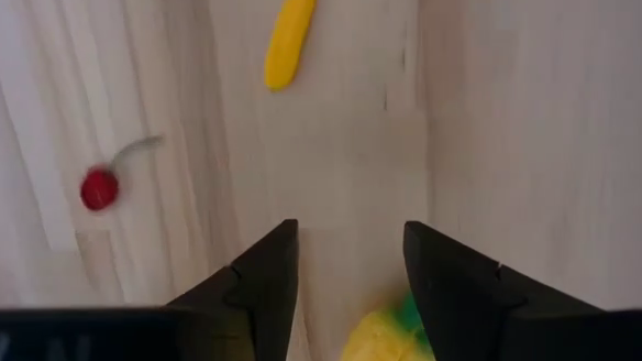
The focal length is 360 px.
[INFO] the surface at (x=445, y=327) z-depth: 8 centimetres
[INFO] depth at the surface at (x=1, y=327): 3 centimetres
[INFO] depth order the surface at (x=533, y=186) vs the surface at (x=32, y=195) - farther: The surface at (x=32, y=195)
[INFO] farther of the surface at (x=233, y=84) and the surface at (x=7, y=275): The surface at (x=7, y=275)
[INFO] range the surface at (x=1, y=327) to the surface at (x=32, y=195): 26 centimetres
